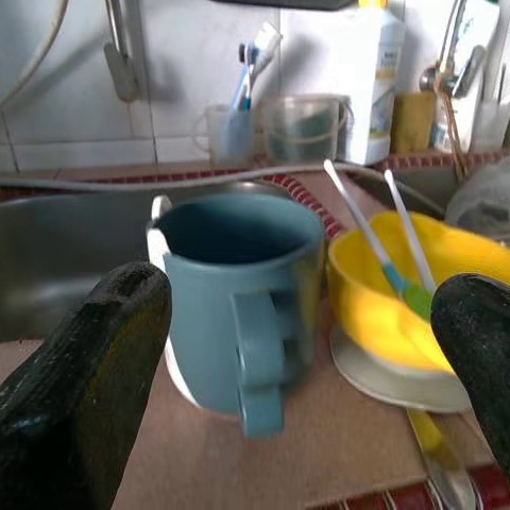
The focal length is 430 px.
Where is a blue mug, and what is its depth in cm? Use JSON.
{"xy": [243, 294], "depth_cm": 15.9}
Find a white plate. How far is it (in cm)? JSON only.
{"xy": [435, 392], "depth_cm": 21.9}
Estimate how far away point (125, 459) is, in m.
0.08
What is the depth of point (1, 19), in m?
0.51
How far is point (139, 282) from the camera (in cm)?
8.8
